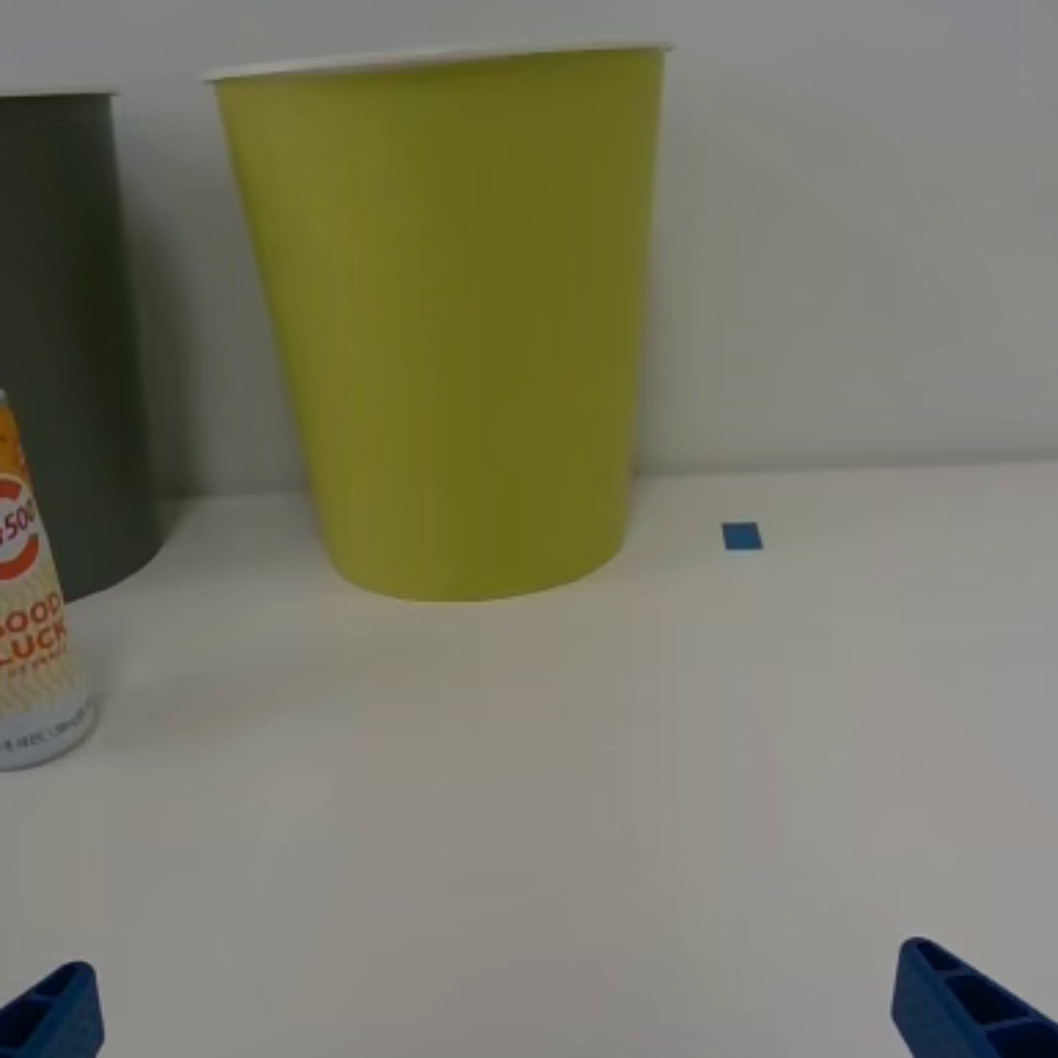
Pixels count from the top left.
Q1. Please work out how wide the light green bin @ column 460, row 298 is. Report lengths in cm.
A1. Probably around 16.9 centimetres.

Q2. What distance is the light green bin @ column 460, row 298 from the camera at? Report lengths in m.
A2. Its depth is about 0.447 metres.

